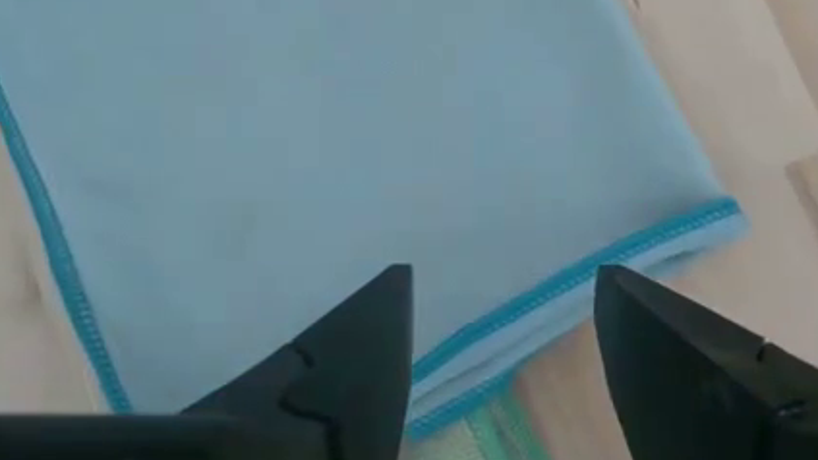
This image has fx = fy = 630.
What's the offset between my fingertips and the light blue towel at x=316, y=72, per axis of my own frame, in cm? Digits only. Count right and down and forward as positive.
(-5.4, -1.6, +11.3)
